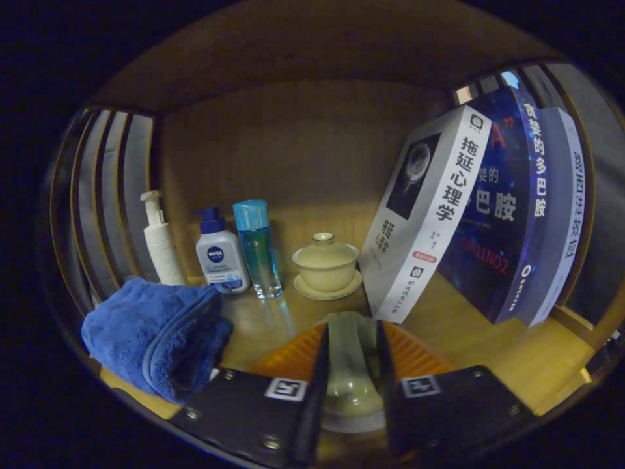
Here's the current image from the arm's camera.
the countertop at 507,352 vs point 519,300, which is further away Point 519,300, by depth.
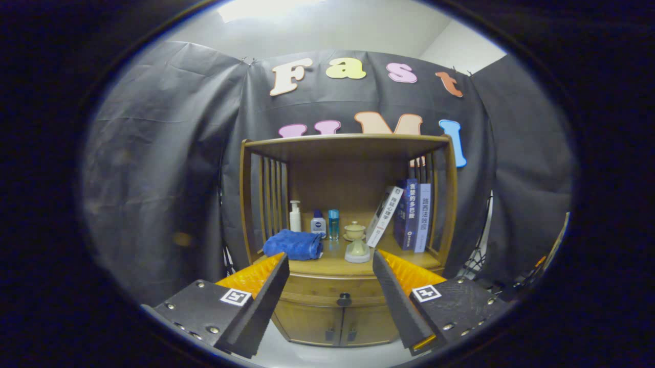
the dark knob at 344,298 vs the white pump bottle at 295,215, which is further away The white pump bottle, by depth.
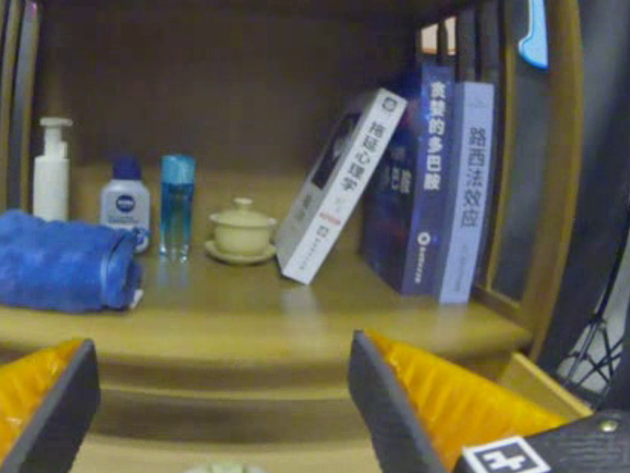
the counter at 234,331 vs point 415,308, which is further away Point 415,308, by depth.
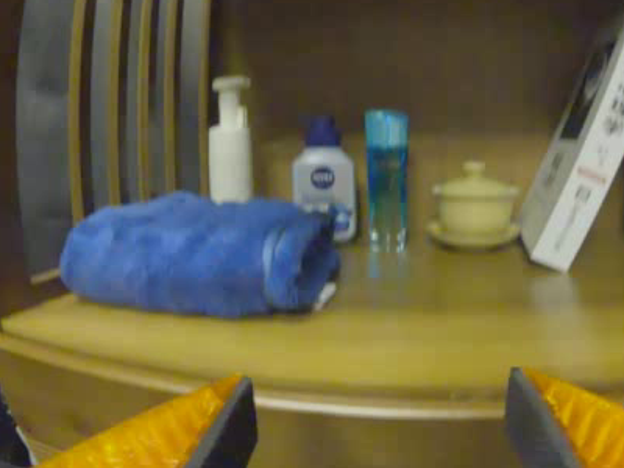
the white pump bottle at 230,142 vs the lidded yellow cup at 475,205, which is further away The white pump bottle, by depth.
